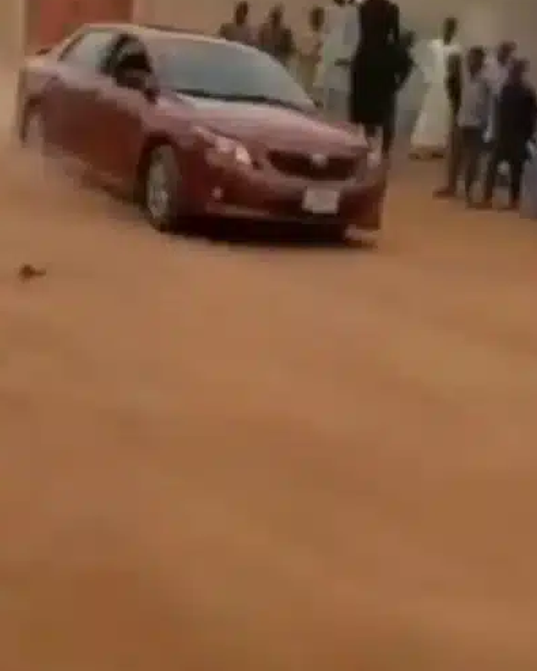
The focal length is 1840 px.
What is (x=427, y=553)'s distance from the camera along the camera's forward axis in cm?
630

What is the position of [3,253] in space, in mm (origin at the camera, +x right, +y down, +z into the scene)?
(-1702, -528, 11756)

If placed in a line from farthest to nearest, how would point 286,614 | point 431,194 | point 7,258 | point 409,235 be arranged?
point 431,194 > point 409,235 > point 7,258 > point 286,614

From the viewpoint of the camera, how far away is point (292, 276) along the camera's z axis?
11810mm

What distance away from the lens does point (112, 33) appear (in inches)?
586

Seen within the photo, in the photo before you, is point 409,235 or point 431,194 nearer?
point 409,235

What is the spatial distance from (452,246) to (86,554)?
859 centimetres

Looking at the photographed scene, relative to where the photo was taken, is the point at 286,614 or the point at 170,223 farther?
the point at 170,223

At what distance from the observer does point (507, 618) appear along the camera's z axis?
575 centimetres

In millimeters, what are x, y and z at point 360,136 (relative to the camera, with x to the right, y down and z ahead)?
(675, -1456, 13480)

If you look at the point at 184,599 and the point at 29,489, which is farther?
the point at 29,489

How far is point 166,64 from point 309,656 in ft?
30.3

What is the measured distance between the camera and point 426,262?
13.1 m

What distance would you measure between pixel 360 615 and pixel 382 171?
802 centimetres

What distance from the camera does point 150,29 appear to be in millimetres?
14850

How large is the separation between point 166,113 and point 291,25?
9765mm

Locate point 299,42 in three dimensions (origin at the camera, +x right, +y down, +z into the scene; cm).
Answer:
(36, -341, 2141)

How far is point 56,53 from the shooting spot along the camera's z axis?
15.9m

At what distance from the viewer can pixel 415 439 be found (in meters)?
7.85

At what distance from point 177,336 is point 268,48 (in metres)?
11.5

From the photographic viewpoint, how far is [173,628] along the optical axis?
17.7 ft

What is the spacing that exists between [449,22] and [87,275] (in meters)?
8.91

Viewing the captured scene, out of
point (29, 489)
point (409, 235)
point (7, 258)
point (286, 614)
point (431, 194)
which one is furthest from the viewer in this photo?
point (431, 194)
